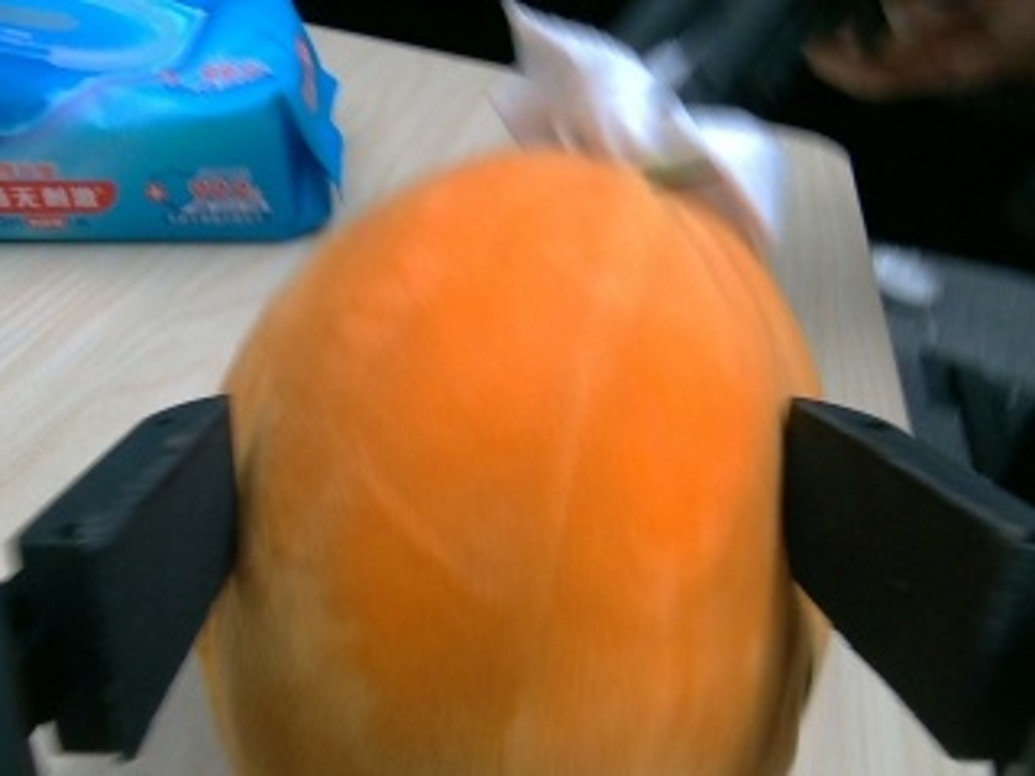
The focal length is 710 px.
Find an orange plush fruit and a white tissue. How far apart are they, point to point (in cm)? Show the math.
Orange plush fruit: pixel (512, 606), depth ≈ 7.8 cm
White tissue: pixel (587, 101), depth ≈ 13.1 cm
Offset across the image ≈ 8.0 cm
Depth offset = 13.1 - 7.8 = 5.3 cm
Distance = √(offset across the image² + depth offset²) = √(8.0² + 5.3²) = 9.6 cm
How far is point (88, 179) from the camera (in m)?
0.247
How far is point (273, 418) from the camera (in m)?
0.095
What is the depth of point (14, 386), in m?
0.217
